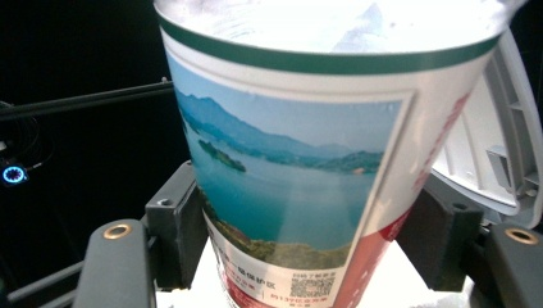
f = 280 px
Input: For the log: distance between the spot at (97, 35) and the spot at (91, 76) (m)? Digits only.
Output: 0.12
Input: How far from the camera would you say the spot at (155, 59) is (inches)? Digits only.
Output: 34
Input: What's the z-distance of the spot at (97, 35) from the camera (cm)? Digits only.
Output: 80
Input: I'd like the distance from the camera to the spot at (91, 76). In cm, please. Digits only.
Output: 83
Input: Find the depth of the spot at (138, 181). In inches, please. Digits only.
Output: 39
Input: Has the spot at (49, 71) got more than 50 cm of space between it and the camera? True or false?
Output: True.
